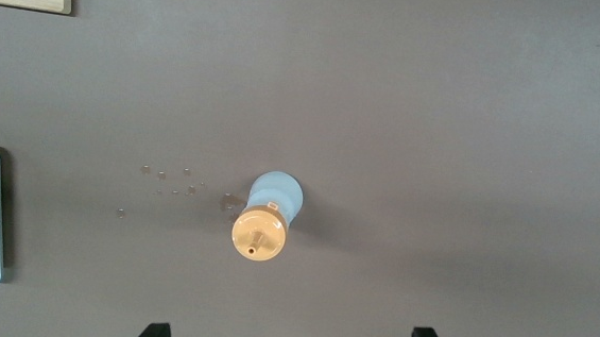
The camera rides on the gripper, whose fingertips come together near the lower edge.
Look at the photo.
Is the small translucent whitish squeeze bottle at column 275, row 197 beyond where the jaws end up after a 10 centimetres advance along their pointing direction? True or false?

True

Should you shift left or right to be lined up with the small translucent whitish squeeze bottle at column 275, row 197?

left

